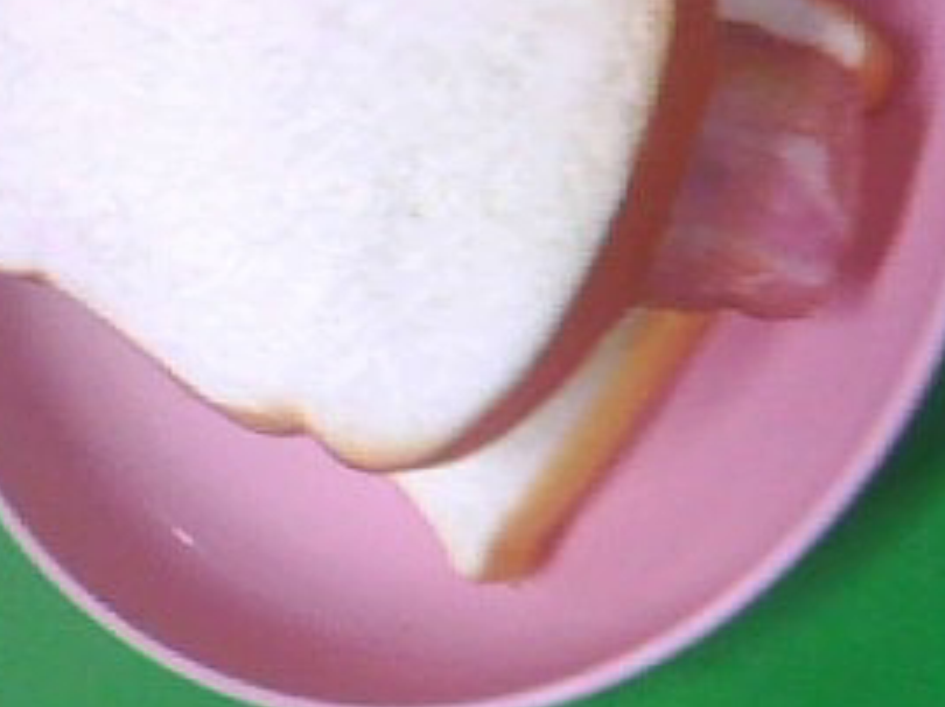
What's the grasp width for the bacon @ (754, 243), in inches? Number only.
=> 1.0
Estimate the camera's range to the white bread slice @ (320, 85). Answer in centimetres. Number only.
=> 26.4
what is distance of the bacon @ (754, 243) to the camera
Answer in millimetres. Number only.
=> 268
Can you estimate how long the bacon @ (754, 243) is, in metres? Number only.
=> 0.041
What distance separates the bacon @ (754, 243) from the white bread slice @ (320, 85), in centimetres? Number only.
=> 7.0
